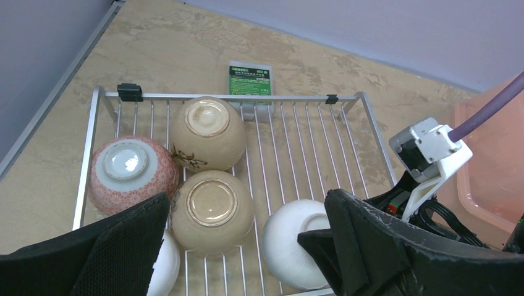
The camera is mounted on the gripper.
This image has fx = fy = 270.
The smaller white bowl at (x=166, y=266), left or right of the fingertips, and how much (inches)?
Left by 4.0 in

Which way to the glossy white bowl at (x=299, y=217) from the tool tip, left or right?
Right

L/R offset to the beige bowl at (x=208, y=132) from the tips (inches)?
Left by 2.6 in

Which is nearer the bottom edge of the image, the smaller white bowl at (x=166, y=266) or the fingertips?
The smaller white bowl at (x=166, y=266)

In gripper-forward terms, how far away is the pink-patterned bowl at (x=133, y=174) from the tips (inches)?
Around 4.2 in

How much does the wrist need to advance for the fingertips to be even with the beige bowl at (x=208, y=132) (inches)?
Around 6.6 in

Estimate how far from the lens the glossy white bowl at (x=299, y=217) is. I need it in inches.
Around 12.7 in

